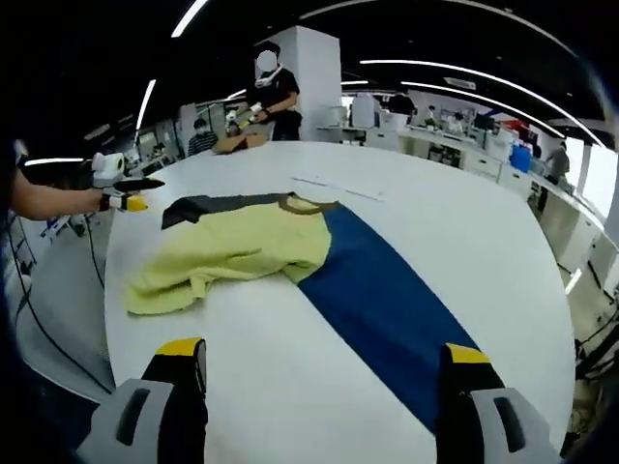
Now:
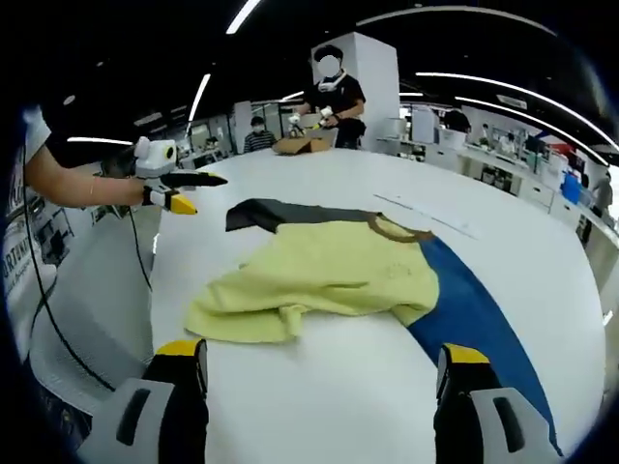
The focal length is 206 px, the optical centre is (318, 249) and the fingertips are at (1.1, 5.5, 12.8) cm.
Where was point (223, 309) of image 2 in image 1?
[150, 288]
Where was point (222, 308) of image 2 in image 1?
[150, 287]
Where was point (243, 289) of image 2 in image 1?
[164, 269]
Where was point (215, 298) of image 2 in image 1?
[146, 280]
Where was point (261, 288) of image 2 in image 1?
[178, 266]
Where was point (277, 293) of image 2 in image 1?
[189, 268]
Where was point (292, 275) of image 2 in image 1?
[199, 251]
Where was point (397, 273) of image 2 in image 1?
[294, 239]
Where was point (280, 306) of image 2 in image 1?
[190, 278]
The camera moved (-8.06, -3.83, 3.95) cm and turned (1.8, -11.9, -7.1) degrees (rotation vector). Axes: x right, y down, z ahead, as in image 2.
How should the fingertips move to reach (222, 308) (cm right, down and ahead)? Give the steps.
Same point in image 1: (150, 287)
Lens distortion: too large to triangulate
Depth by eye ≈ 23.3 cm
Right of the camera ≈ -12.1 cm
Down from the camera ≈ 7.5 cm
Offset = (right, down, depth) - fingertips = (-12.1, 7.5, 23.3) - (1.1, 5.5, 12.8) = (-13.2, 2.0, 10.5) cm
If I closed now, would that point be between the fingertips? no
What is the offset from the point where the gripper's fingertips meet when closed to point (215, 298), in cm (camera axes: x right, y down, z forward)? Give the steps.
Same point in image 1: (146, 280)
Lens distortion: too large to triangulate
Depth by eye ≈ 24.5 cm
Right of the camera ≈ -13.8 cm
Down from the camera ≈ 6.5 cm
Offset = (right, down, depth) - fingertips = (-13.8, 6.5, 24.5) - (1.1, 5.5, 12.8) = (-14.9, 1.0, 11.7) cm
If I closed now, would that point be between the fingertips? no
